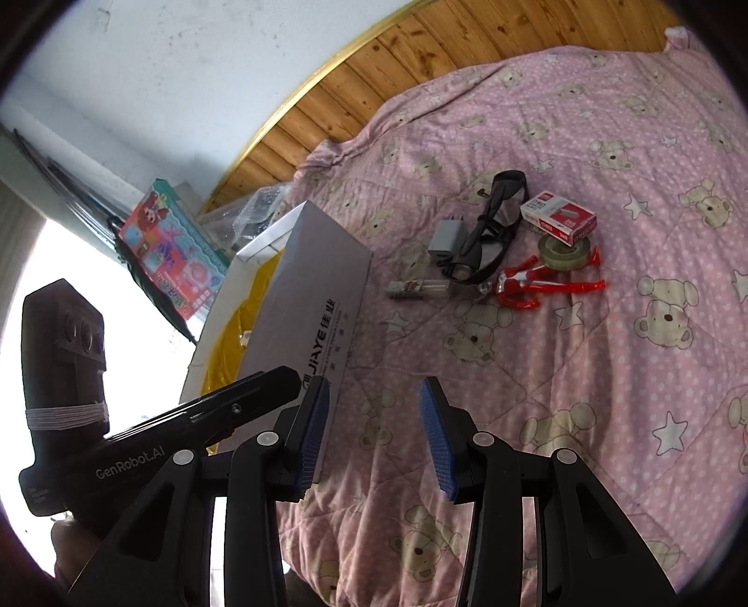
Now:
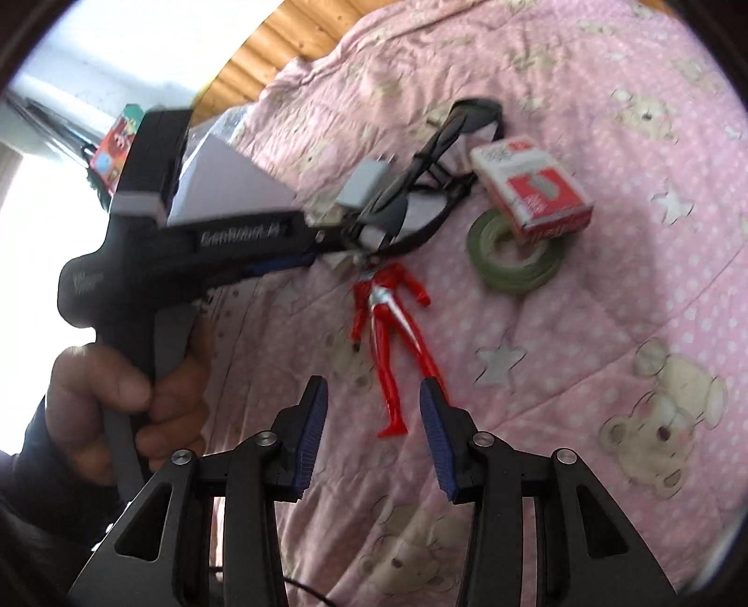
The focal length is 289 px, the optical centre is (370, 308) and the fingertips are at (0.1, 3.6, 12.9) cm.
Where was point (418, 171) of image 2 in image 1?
[483, 226]
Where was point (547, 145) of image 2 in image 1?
[558, 193]
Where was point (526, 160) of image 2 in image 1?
[554, 203]
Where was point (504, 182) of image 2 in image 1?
[549, 218]
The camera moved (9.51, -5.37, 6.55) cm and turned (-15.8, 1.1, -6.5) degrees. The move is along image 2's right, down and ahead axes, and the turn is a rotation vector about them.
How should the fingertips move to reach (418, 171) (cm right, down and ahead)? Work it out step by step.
In image 1: (483, 226)
Lens distortion: too large to triangulate
Depth by eye ≈ 15.4 cm
Right of the camera ≈ 2.8 cm
Down from the camera ≈ -8.1 cm
From the fingertips = (right, down, depth) - fingertips = (2.8, -8.1, 15.4) - (0.1, 3.6, 12.9) = (2.7, -11.7, 2.5) cm
Would the fingertips close on that exact spot? no
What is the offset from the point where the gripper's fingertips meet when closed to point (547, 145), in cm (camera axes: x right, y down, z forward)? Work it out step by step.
In image 1: (558, 193)
Lens distortion: too large to triangulate
Depth by eye ≈ 13.0 cm
Right of the camera ≈ 10.8 cm
Down from the camera ≈ -10.0 cm
From the fingertips = (right, down, depth) - fingertips = (10.8, -10.0, 13.0) - (0.1, 3.6, 12.9) = (10.7, -13.6, 0.1) cm
Would the fingertips close on that exact spot? no
